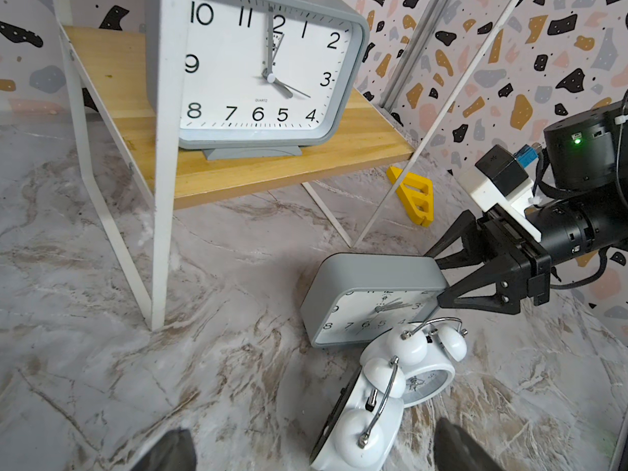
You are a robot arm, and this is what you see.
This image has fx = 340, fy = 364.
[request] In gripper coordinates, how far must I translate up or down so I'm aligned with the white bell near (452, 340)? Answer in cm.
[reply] Down by 12.7 centimetres.
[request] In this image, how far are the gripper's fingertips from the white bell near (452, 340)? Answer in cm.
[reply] 25.9 centimetres.
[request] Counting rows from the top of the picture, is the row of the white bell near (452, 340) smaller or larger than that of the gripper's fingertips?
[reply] Smaller.
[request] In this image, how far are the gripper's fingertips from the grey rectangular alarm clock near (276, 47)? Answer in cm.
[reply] 21.9 centimetres.
